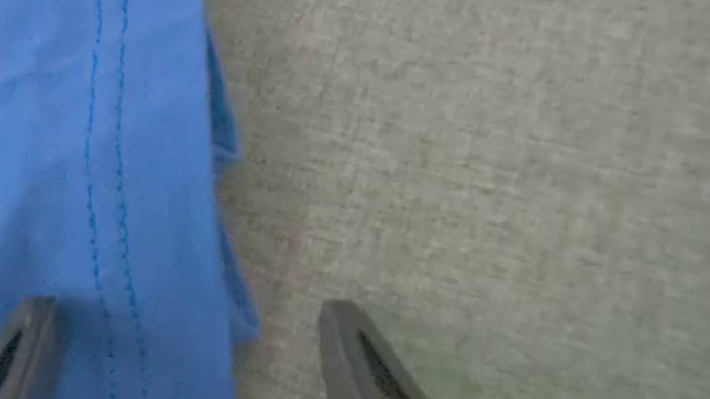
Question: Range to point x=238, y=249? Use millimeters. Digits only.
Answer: 119

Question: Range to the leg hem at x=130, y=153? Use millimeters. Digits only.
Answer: 110

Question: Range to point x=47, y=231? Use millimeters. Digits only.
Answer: 108

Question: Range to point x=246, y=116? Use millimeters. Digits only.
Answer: 125

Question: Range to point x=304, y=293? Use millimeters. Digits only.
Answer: 118

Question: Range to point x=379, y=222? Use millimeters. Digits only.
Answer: 122

